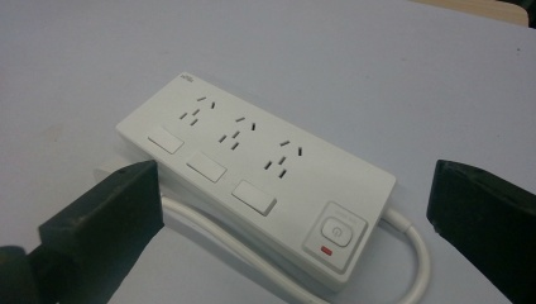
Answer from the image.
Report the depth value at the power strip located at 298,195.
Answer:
Somewhere near 18.8 cm.
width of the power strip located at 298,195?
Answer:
I'd estimate 9.1 cm.
